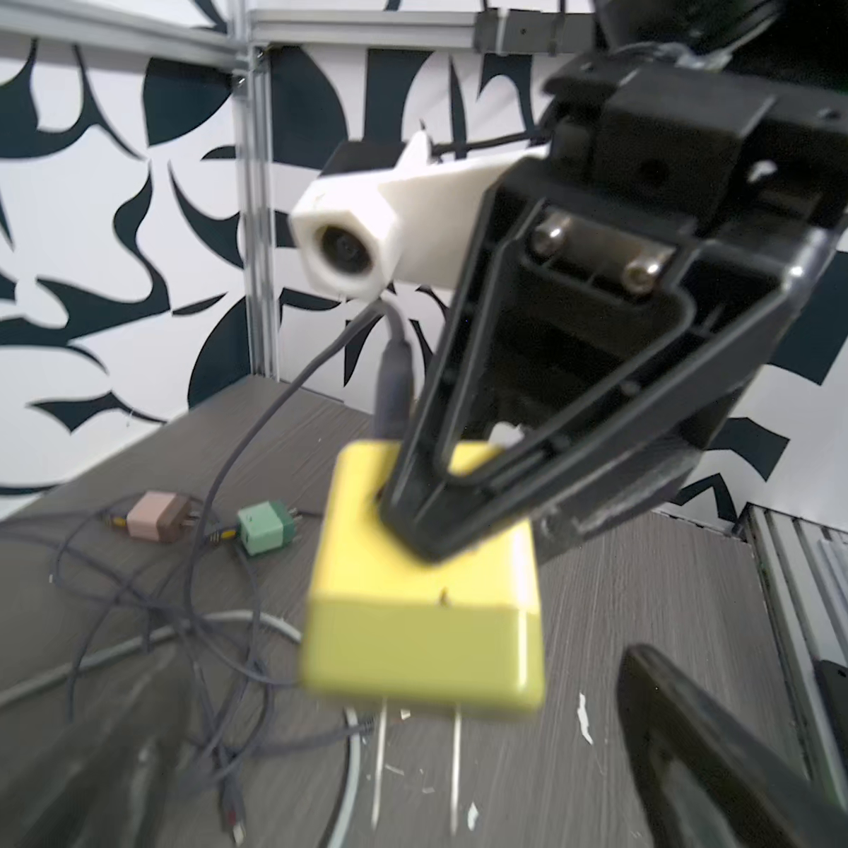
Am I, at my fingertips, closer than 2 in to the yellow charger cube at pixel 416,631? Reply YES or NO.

YES

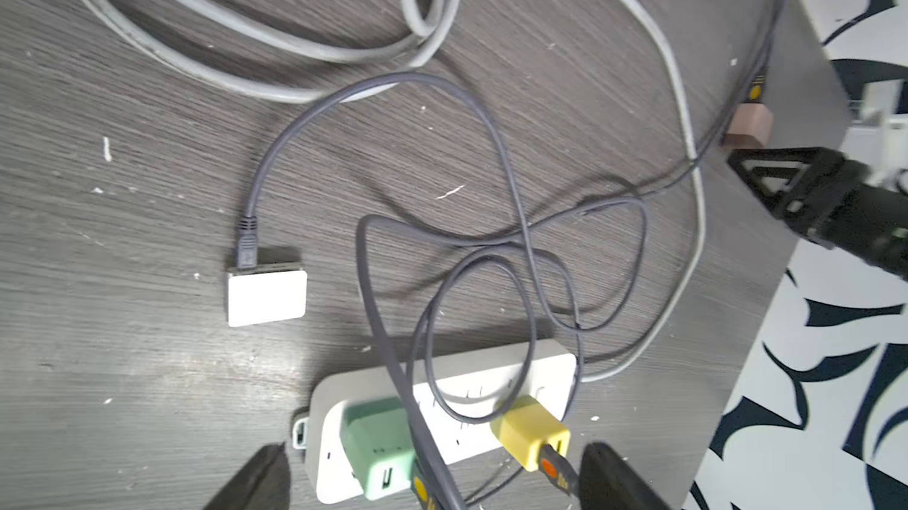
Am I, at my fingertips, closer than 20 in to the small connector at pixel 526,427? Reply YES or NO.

YES

